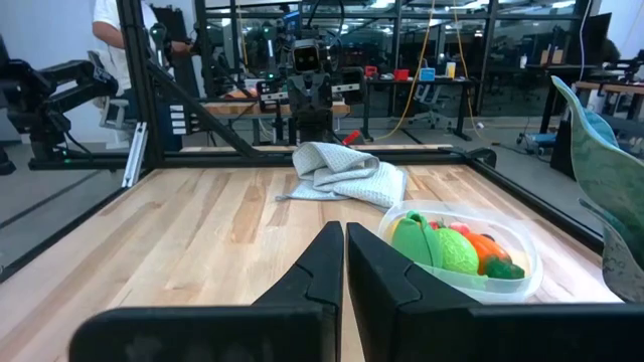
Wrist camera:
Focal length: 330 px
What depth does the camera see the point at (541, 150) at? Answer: 352.2 centimetres
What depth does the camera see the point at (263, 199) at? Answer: 58.3 centimetres
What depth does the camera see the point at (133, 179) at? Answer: 66.0 centimetres
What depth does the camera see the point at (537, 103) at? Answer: 433.7 centimetres
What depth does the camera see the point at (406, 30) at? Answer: 403.5 centimetres
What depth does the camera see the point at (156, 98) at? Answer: 71.9 centimetres
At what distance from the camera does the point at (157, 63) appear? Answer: 70.8 centimetres
